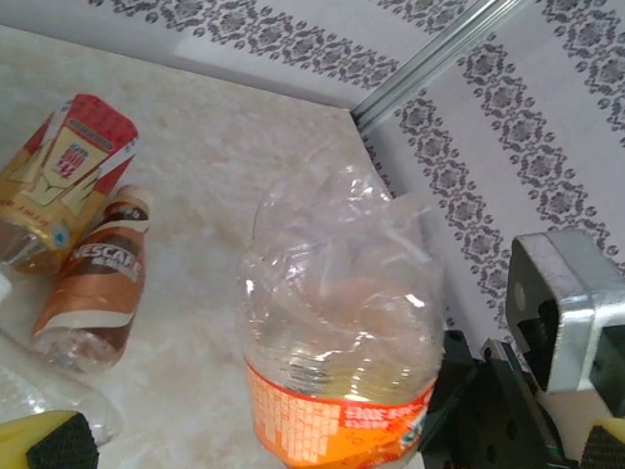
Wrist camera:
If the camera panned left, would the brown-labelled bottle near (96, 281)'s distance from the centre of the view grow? no
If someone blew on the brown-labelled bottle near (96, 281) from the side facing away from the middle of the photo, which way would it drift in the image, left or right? right
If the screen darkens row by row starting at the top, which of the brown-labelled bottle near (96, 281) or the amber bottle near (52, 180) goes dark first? the amber bottle
